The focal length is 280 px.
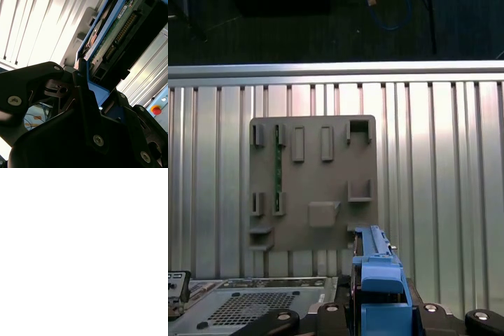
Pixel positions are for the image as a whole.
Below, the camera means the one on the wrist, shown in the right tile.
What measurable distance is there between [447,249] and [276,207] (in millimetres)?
281

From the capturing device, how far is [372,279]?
118 millimetres

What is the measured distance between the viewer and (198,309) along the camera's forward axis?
341 millimetres

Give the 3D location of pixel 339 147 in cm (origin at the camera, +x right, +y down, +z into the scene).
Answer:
(0.6, -3.2, 45.0)

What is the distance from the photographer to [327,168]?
448mm

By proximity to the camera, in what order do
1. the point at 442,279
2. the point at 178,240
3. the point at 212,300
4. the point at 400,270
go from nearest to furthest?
the point at 400,270, the point at 212,300, the point at 442,279, the point at 178,240

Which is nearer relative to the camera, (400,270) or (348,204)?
(400,270)

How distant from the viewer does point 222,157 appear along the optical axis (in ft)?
1.550

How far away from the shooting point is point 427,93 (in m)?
0.457

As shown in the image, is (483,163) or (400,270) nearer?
(400,270)

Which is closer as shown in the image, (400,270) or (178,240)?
(400,270)

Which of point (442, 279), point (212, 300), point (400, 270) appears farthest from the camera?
point (442, 279)

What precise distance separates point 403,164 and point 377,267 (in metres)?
0.344

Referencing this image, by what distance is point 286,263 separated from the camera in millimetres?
454

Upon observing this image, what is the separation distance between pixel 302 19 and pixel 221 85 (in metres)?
1.016

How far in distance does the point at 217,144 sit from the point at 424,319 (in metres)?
0.452

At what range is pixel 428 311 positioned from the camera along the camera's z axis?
0.346 feet

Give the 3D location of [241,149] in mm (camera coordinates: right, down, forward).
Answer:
(-156, -31, 471)

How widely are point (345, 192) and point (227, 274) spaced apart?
9.16 inches

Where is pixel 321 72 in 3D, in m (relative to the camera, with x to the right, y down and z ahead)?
(-0.023, -0.162, 0.473)

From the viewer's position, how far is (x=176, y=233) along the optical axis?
1.540 ft

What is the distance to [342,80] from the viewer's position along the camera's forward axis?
46.6cm

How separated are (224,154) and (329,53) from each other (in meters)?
0.991
